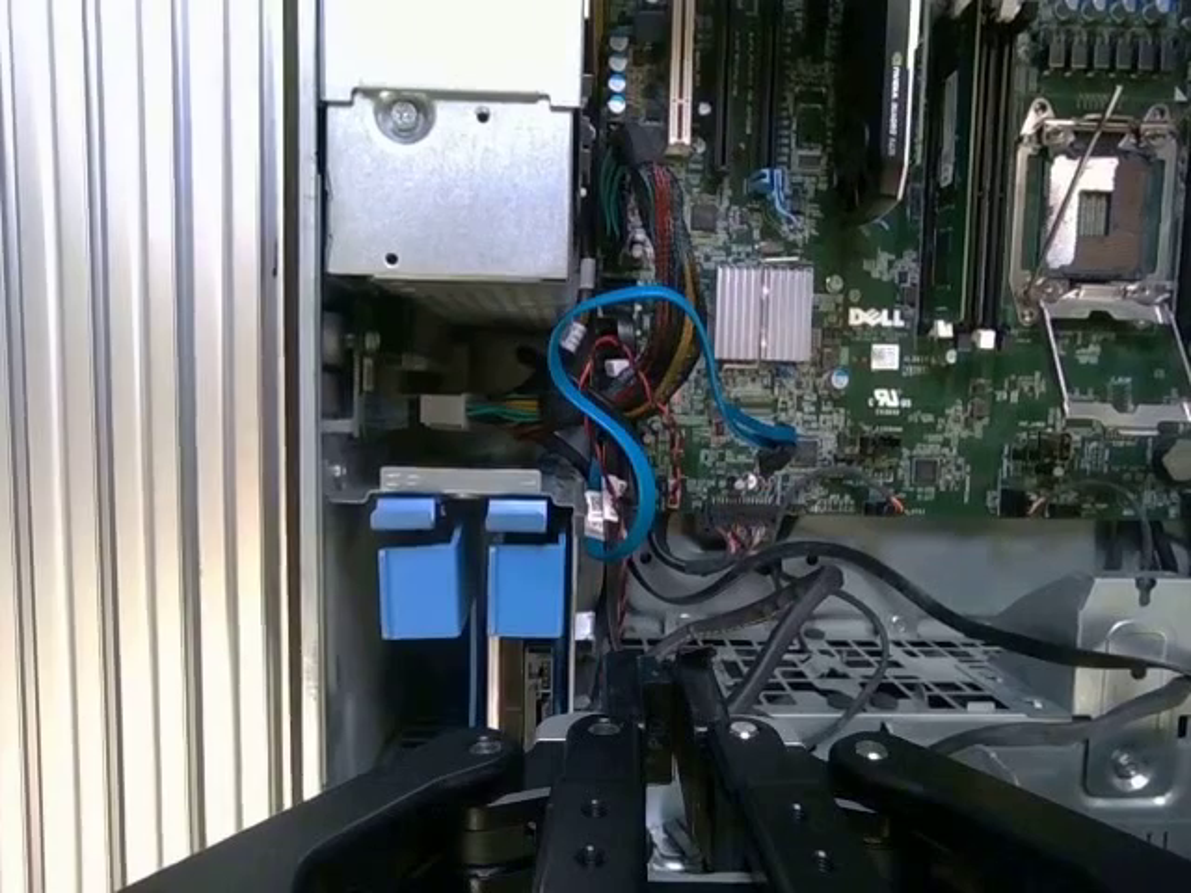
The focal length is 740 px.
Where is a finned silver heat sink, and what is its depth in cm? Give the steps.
Position in the image: (763, 311)
Endpoints: (763, 263), (763, 361)
Apparent size = 361 - 263 = 98 px
Real size ~ 4.4 cm
Distance from the camera = focal length * real size / apparent size = 740 * 4.4 / 98 = 33.2 cm
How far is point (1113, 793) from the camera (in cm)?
27.5
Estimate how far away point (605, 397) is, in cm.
28.9
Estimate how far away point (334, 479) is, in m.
0.20
